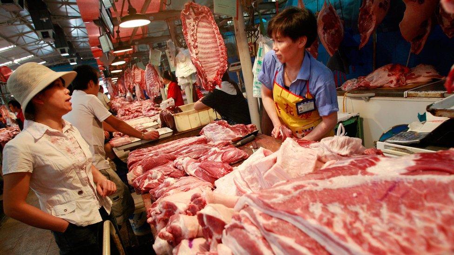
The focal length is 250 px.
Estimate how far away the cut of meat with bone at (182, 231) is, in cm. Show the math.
Edge pixels: (158, 236), (198, 222)
Actual size ≈ 25.0 cm
Size in pixels = √((198 − 158)² + (236 − 222)²) = 42 px
Distance = focal length × actual size / size in pixels = 250 × 25.0 / 42 = 148.8 cm
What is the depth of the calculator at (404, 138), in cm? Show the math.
Edge pixels: (384, 141), (430, 132)
Actual size ≈ 33.5 cm
Size in pixels = √((430 − 384)² + (141 − 132)²) = 47 px
Distance = focal length × actual size / size in pixels = 250 × 33.5 / 47 = 178.2 cm
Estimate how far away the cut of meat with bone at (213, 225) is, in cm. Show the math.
Edge pixels: (217, 203), (217, 242)
Actual size ≈ 20.6 cm
Size in pixels = 242 − 203 = 39 px
Distance = focal length × actual size / size in pixels = 250 × 20.6 / 39 = 132.1 cm
